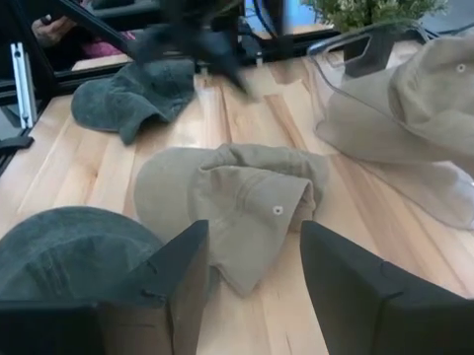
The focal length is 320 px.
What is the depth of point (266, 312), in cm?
25.6
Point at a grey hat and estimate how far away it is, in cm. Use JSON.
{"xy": [147, 93], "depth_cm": 49.8}
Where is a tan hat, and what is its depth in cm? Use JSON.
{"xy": [248, 186], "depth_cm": 28.3}
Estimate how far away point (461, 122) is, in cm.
26.9
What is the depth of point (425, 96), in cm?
28.6
